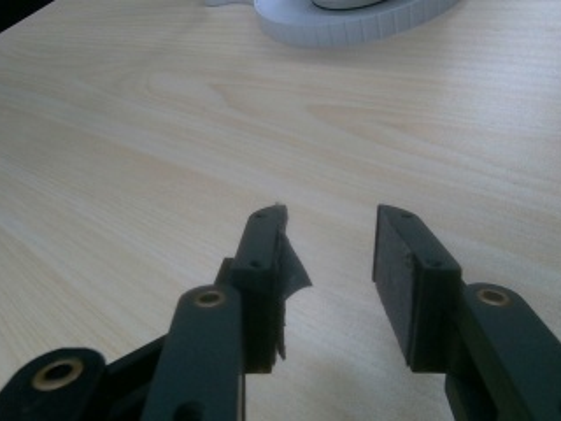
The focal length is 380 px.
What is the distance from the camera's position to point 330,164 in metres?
0.18

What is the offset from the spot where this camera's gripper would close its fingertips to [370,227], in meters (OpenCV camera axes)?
(0.024, -0.002, 0.044)

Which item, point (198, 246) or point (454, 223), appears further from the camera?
point (198, 246)

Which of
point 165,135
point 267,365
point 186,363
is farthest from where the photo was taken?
point 165,135

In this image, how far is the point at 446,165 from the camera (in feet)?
0.54

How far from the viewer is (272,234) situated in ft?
0.29

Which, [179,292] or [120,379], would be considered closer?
[120,379]

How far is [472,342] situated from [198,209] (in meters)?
0.15

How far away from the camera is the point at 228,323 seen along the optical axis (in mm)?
63

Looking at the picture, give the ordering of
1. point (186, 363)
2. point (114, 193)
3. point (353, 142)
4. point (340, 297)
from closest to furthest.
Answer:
point (186, 363), point (340, 297), point (353, 142), point (114, 193)

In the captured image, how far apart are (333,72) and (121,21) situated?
272mm

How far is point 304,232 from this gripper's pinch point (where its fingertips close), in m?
0.05

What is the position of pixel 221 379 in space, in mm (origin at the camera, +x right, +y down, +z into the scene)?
(-8, 23, 51)

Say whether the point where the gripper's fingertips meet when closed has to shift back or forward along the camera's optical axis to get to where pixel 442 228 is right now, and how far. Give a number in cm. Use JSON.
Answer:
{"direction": "forward", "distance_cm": 3.4}

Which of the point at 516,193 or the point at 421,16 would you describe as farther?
the point at 421,16

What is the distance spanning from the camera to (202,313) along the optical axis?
0.217 ft

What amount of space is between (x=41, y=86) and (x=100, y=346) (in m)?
0.29

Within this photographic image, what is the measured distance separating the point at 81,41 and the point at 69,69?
5.5 centimetres

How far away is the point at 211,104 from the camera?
248mm

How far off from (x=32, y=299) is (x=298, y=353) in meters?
0.14

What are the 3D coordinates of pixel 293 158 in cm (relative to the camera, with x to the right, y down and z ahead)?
(0.7, -2.6, 19.4)

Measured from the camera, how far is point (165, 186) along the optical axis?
210mm

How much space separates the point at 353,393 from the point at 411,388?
0.02 m

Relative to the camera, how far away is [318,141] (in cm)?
19.7

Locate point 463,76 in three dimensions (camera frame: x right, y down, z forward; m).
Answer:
(0.096, -0.070, 0.194)

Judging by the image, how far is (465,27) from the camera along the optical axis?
21.9 centimetres

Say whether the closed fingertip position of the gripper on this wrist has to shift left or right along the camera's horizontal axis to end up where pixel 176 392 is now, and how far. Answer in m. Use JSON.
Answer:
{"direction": "left", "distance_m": 0.027}
